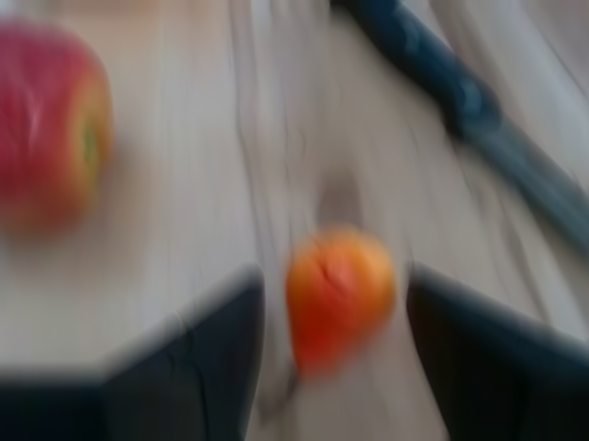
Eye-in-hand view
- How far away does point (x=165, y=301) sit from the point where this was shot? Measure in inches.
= 4.9
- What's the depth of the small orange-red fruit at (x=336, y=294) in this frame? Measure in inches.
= 4.0
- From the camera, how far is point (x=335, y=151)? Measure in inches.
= 6.0
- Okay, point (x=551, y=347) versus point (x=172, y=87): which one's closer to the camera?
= point (x=551, y=347)
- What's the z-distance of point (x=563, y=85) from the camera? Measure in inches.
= 6.6
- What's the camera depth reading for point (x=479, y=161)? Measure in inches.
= 5.8
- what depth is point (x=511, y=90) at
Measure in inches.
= 6.6
